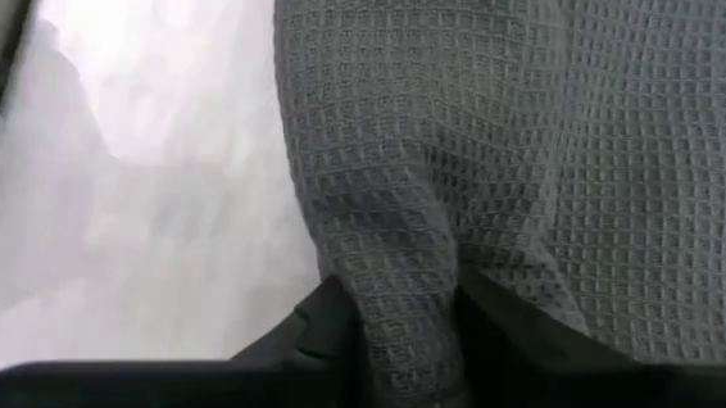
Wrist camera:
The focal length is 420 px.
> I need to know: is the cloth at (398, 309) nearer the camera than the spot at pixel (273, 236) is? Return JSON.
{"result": true}
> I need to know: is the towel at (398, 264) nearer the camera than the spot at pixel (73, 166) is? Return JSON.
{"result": true}
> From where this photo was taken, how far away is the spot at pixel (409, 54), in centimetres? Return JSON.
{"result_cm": 10.0}
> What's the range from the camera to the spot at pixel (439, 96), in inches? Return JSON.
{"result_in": 3.9}
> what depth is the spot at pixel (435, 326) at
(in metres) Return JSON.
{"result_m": 0.084}
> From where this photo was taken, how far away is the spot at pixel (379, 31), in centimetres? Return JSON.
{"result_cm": 9.9}
